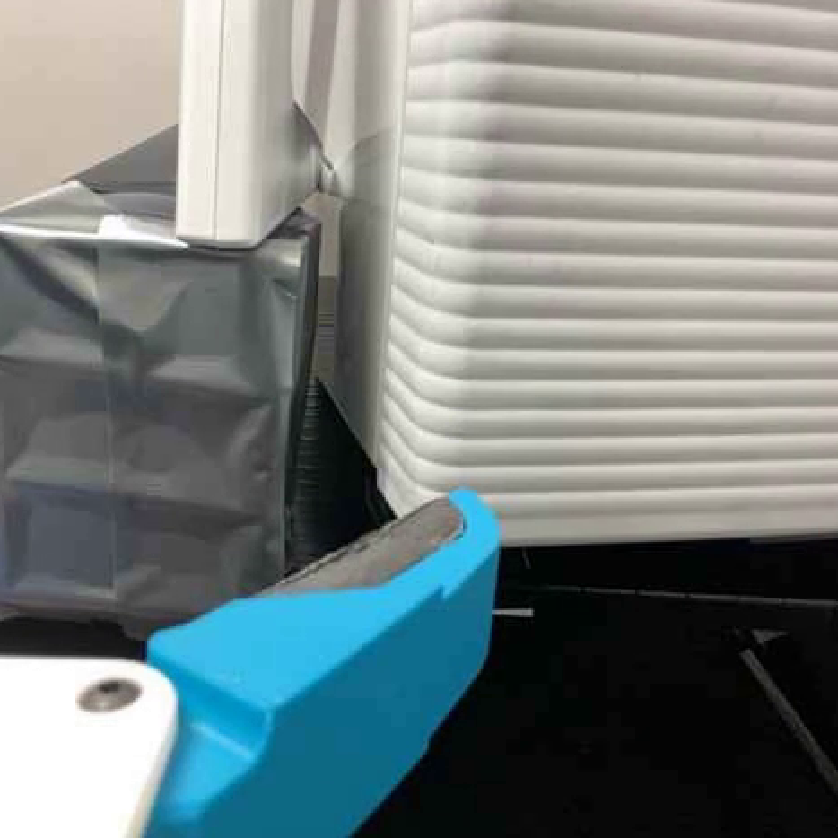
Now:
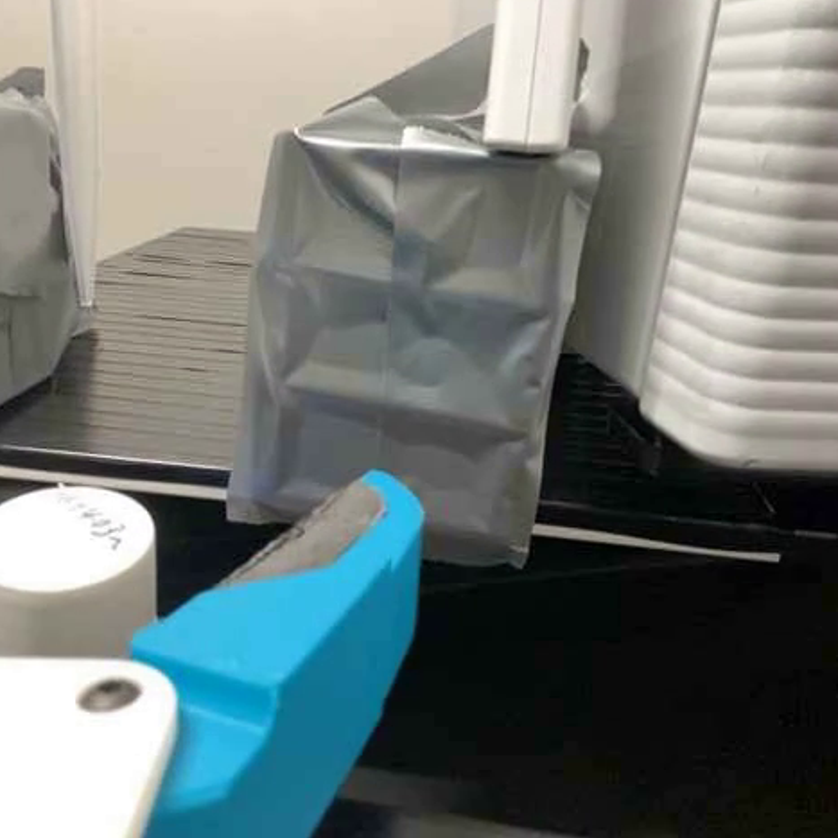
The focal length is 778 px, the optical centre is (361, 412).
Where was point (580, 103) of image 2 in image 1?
[334, 170]
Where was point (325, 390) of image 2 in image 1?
[50, 481]
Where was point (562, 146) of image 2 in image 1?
[254, 241]
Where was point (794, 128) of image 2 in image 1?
[458, 232]
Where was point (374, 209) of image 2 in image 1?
[75, 298]
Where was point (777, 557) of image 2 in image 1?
[531, 611]
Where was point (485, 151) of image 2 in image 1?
[182, 243]
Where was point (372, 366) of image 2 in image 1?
[96, 456]
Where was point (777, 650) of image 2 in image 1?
[588, 676]
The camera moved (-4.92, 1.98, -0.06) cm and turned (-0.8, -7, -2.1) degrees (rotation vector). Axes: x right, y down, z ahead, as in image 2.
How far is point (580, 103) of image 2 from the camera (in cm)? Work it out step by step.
In image 1: (334, 170)
Lens distortion: small
Without the rotation = (334, 170) rotated by (0.8, 7, 2.1) degrees = (438, 158)
Shift in x = 438 − 580 = -142 px
Pixels from centre = 438 − 361 = 77 px
Depth = (focal length × move right − pixels from centre × move ahead) / shift = (778 × (-4.92) − 77 × (-0.06)) / (-142) = (-3827.76 − (-4.62)) / (-142) = -3823.14 / (-142) = 26.9 cm
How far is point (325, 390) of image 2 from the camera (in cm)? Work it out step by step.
In image 1: (50, 481)
Lens distortion: small
Without the rotation = (50, 481) rotated by (0.8, 7, 2.1) degrees = (154, 458)
Shift in x = 154 − 325 = -171 px
Pixels from centre = 154 − 361 = -207 px
Depth = (focal length × move right − pixels from centre × move ahead) / shift = (778 × (-4.92) − (-207) × (-0.06)) / (-171) = (-3827.76 − 12.42) / (-171) = -3840.18 / (-171) = 22.5 cm
